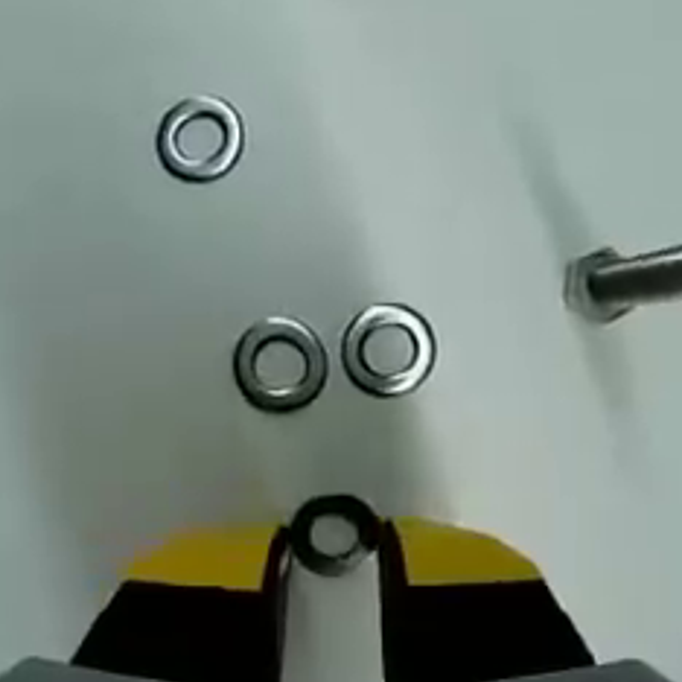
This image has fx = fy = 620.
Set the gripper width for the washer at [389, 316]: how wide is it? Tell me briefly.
2.0 cm wide.
